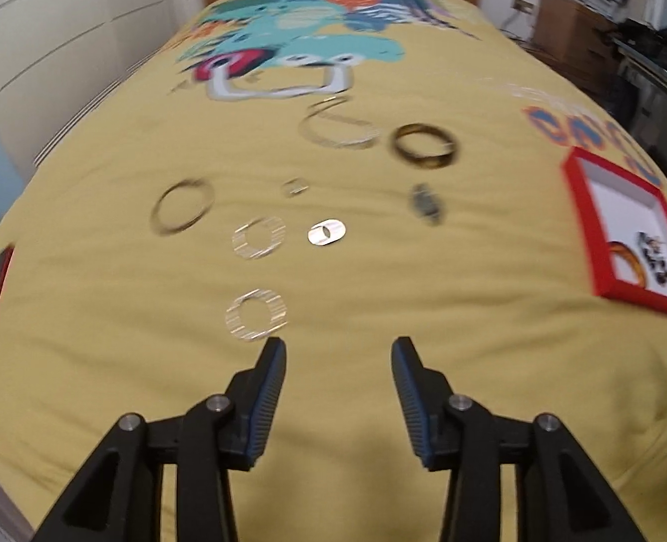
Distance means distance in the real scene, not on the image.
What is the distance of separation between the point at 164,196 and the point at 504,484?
406 mm

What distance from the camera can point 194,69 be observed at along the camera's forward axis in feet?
1.766

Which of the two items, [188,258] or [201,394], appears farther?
[188,258]

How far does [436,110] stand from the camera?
367 mm

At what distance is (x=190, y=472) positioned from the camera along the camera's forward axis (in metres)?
0.052

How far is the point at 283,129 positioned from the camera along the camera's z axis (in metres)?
0.348

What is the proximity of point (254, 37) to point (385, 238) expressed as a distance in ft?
2.563

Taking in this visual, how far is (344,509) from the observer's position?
15.0 centimetres

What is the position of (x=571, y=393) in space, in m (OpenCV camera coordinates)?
(0.181, 0.095, 0.169)

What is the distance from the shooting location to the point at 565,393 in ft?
0.558

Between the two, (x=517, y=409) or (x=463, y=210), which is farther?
(x=463, y=210)

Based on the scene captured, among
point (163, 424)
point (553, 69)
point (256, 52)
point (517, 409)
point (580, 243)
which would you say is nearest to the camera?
point (163, 424)

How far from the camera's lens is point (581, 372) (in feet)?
0.577

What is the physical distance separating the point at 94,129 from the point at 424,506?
2.594 feet

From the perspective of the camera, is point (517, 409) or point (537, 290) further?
point (537, 290)

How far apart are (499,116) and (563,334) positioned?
33.7cm

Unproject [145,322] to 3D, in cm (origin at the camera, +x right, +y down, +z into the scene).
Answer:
(-15.8, 4.4, 22.2)

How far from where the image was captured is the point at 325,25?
0.722 meters

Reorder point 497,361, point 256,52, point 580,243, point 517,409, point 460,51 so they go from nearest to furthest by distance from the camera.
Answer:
1. point 517,409
2. point 497,361
3. point 580,243
4. point 256,52
5. point 460,51

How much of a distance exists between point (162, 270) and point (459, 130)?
1.230ft

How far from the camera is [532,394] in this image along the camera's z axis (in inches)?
6.89

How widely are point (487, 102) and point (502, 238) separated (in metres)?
0.294

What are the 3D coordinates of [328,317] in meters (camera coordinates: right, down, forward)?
(-0.003, 0.034, 0.222)
